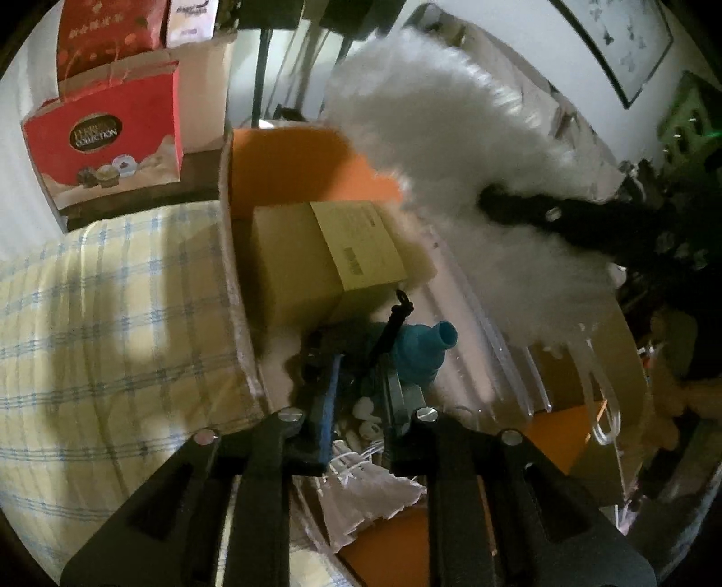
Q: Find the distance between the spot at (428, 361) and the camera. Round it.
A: Roughly 18 centimetres from the viewpoint.
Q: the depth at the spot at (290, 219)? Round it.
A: I'd say 18 centimetres.
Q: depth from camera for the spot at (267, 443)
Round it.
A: Around 6 centimetres.
